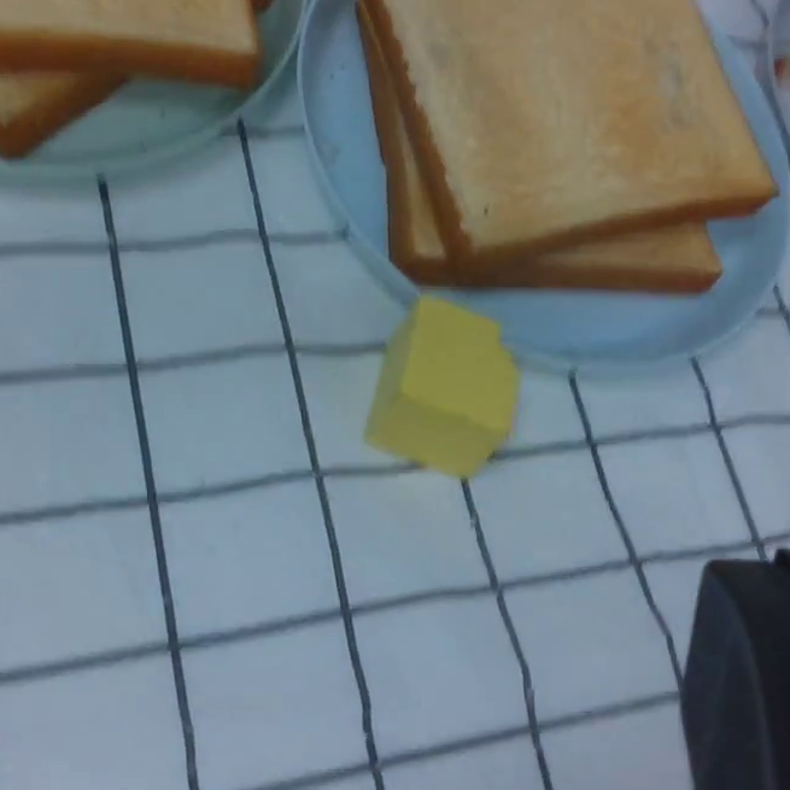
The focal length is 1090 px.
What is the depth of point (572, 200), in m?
0.338
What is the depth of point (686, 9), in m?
0.373
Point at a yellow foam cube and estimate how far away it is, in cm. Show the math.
Position in the image: (444, 399)
Edges: (423, 464), (474, 313)
Span in pixels = √((474 − 423)² + (464 − 313)²) = 159 px
Actual span ≈ 4.7 cm
Distance from the camera = focal length × actual span / span in pixels = 1090 × 4.7 / 159 = 32.2 cm
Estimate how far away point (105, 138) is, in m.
0.341
